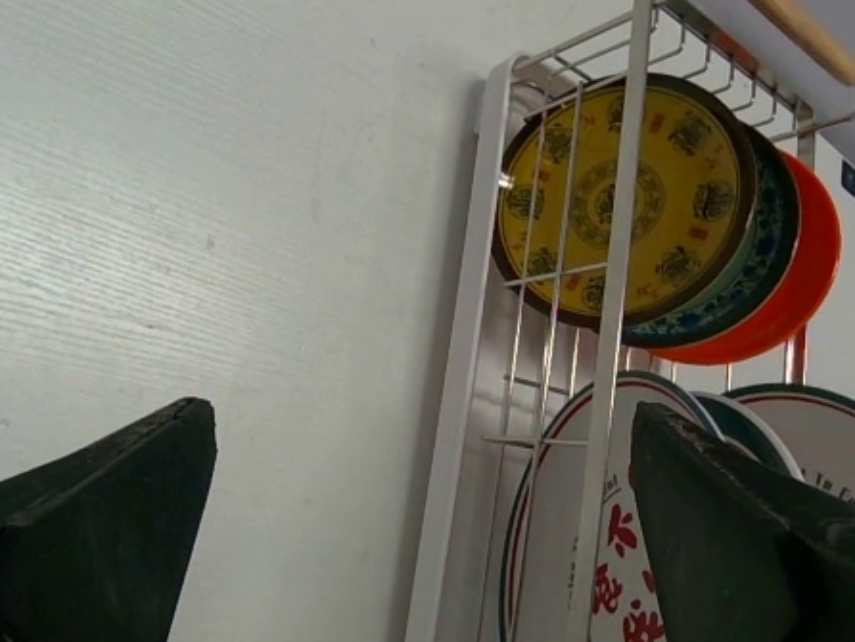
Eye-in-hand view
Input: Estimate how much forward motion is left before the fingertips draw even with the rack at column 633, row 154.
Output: 22 centimeters.
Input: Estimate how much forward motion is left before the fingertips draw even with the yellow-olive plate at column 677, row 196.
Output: 24 centimeters.
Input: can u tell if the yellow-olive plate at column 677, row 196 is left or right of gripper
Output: Right, no doubt.
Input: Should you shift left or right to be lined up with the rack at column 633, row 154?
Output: The rack at column 633, row 154? right.
